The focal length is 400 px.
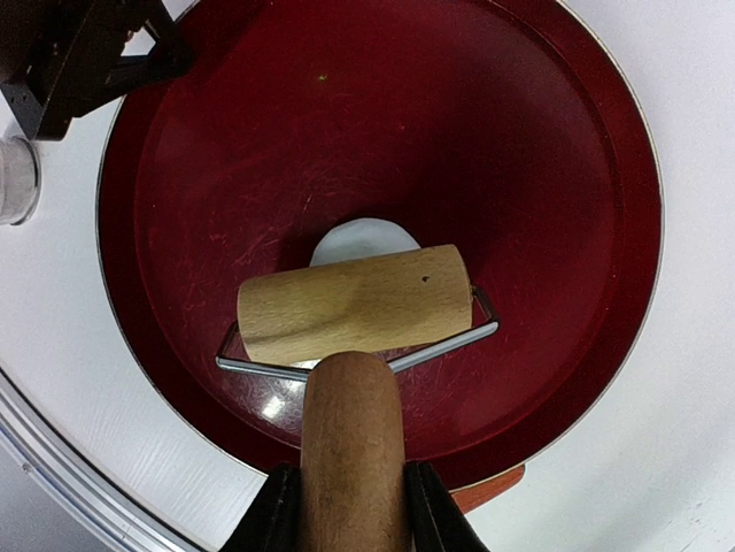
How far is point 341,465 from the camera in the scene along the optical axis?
0.08m

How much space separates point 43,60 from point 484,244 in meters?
0.20

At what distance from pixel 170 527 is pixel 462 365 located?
28.7cm

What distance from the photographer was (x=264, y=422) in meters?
0.22

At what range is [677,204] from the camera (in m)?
0.17

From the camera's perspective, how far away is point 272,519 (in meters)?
0.07

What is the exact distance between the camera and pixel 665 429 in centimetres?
20.1

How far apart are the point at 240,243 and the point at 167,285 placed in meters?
0.06

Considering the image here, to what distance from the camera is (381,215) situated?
0.615 feet

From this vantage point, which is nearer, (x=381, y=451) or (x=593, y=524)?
(x=381, y=451)

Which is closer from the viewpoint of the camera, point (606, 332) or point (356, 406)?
point (356, 406)

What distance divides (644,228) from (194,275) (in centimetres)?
24.4

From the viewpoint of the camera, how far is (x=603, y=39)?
15.4 cm

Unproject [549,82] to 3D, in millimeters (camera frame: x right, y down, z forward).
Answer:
(93, -95, 162)

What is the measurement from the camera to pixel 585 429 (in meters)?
0.21

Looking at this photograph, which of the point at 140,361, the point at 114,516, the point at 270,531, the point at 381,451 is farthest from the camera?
the point at 114,516

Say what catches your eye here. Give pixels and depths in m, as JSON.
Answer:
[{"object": "wooden roller", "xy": [356, 301], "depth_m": 0.153}, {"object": "white dough", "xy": [358, 239], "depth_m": 0.182}]

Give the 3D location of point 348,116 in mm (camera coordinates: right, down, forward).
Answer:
(-5, -76, 178)
